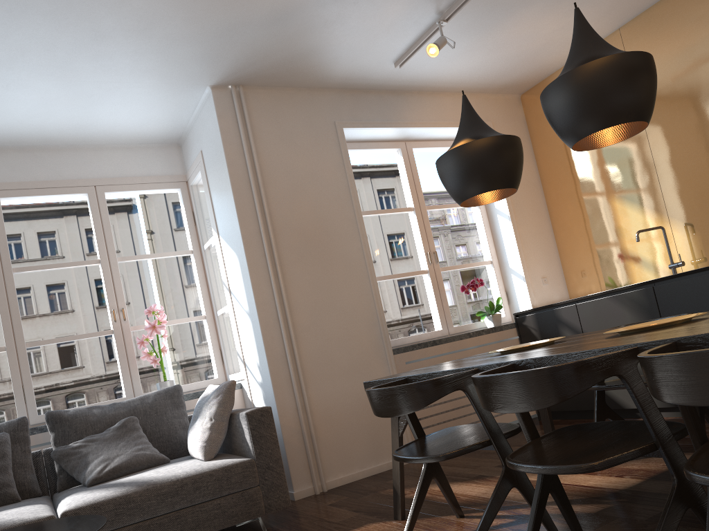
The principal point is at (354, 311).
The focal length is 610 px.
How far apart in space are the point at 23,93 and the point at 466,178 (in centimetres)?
276

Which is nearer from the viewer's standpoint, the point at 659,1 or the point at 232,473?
the point at 232,473

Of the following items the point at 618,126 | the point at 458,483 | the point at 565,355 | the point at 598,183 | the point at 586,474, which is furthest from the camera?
the point at 598,183

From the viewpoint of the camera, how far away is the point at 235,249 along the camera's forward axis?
418 centimetres

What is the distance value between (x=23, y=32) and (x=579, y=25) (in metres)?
2.69

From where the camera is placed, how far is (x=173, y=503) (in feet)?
9.87

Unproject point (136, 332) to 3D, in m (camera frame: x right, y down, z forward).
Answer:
(-19.52, 1.86, 54.72)

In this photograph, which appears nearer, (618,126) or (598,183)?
(618,126)

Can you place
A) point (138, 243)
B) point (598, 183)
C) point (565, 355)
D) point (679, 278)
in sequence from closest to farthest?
point (565, 355), point (679, 278), point (598, 183), point (138, 243)

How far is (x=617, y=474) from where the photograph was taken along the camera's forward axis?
114 inches

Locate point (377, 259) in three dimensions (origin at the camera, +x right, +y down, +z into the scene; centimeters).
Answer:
(194, -449, 5290)

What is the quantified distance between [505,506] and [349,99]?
3.17m

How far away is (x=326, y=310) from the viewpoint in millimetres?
4230

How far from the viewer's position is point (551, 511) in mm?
2563

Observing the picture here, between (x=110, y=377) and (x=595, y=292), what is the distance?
54361 millimetres

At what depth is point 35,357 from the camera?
173ft

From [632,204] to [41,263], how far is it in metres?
57.3

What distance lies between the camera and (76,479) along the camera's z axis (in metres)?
3.36

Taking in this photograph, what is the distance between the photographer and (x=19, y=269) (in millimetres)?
4256

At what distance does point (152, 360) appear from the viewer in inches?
173

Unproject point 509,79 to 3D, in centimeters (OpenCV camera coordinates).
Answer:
(128, -193, 508)

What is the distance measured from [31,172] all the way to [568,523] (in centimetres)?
418
